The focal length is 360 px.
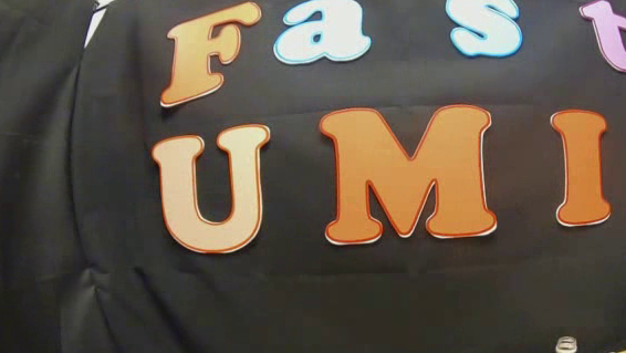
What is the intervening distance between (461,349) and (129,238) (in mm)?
867

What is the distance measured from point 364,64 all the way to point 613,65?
644mm

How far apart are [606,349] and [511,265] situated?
38.4 centimetres

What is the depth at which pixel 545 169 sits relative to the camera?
62.3 centimetres

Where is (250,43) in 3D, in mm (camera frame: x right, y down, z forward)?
(-179, -396, 872)

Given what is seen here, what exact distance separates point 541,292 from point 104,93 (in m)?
1.300

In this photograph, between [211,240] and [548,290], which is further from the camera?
[211,240]

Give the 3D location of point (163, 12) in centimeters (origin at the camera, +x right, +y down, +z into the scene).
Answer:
(-53.2, -62.3, 99.7)

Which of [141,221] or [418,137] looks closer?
[418,137]

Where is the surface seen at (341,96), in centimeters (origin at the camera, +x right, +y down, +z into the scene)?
(5.7, -20.1, 76.7)

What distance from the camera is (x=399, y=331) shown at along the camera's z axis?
2.176 feet

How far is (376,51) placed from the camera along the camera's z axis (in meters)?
0.781

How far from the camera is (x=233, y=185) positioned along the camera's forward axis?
0.773 m

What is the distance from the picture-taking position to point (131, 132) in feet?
2.929

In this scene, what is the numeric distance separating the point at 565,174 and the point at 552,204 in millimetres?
83

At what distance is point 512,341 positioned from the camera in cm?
60.4

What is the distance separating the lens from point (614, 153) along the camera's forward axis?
1.917 feet

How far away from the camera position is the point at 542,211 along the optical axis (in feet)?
2.007

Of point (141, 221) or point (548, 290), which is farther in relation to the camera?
point (141, 221)

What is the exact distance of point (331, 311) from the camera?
2.291 feet

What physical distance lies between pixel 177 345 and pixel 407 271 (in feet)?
2.173
